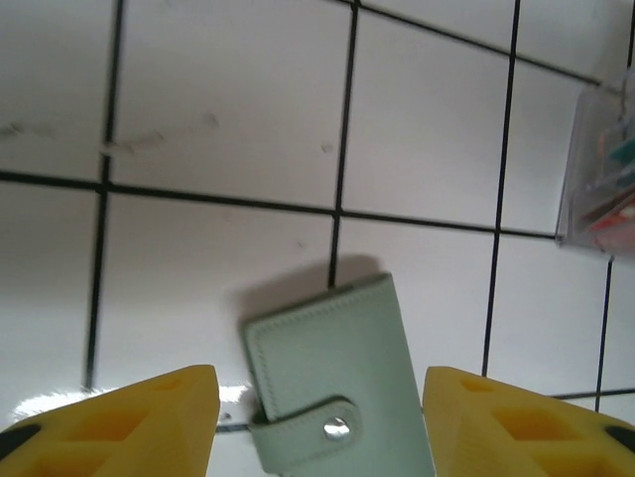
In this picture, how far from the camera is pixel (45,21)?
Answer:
About 143 millimeters.
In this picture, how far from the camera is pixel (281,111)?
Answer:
About 175 millimeters.
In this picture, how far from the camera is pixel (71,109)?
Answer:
About 147 millimeters.
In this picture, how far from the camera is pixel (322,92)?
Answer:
About 182 millimeters.
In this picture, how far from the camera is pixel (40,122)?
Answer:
About 143 millimeters.
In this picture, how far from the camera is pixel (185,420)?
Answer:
About 73 millimeters.
